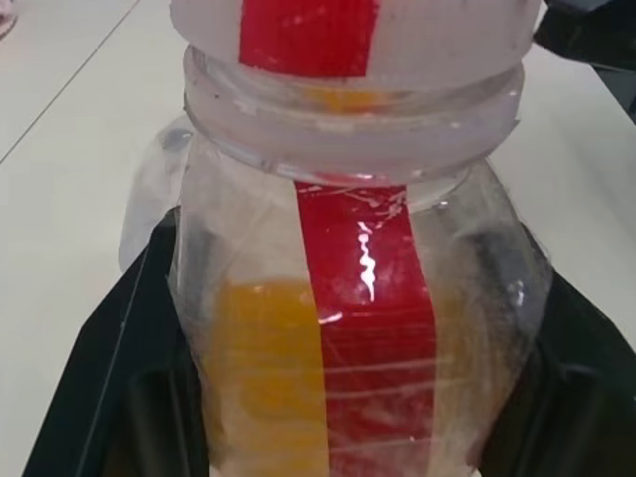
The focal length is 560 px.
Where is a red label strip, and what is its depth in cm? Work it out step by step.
Location: (398, 410)
Edge pixels: (320, 342), (435, 329)
Size in pixels = √((435 − 320)² + (342 − 329)²) = 116 px
Physical size ≈ 1.2 cm
Distance = focal length × physical size / size in pixels = 560 × 1.2 / 116 = 5.8 cm
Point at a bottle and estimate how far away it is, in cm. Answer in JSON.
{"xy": [349, 352], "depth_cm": 5.7}
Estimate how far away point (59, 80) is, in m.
0.439
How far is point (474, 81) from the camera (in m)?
0.059
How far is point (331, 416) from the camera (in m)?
0.060
